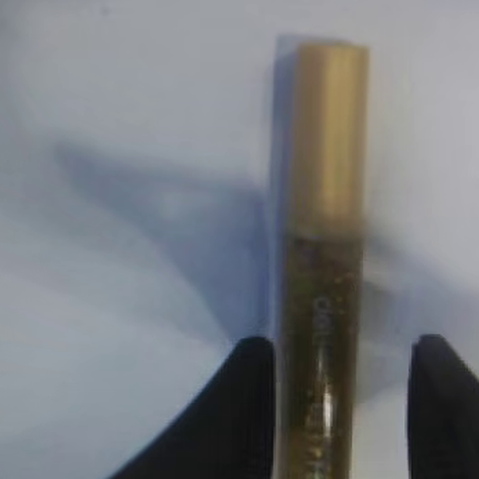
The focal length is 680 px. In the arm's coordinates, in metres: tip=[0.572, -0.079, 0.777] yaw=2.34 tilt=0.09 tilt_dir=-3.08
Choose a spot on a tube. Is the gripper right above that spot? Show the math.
Tube: pixel (323, 254)
Where the gripper would land: (343, 383)
Gap right in the picture ~ -0.003 m
Gap up in the picture ~ 0.024 m
Picture right, in the arm's axes = (cos(yaw), sin(yaw)) = (cos(2.34), sin(2.34)) = (-0.696, 0.718)
Picture up, in the arm's axes = (-sin(yaw), cos(yaw)) = (-0.718, -0.696)
Move = gap right * picture right + gap up * picture up = -0.003 * (-0.696, 0.718) + 0.024 * (-0.718, -0.696) = (-0.015, -0.019) m
Target = tip + move = (0.572, -0.079) + (-0.015, -0.019) = (0.557, -0.098) m
Distance to move = sqrt((-0.015)**2 + (-0.019)**2) = 0.024 m
Lined up (within 0.02 m)? 0.024 >= 0.02, so no
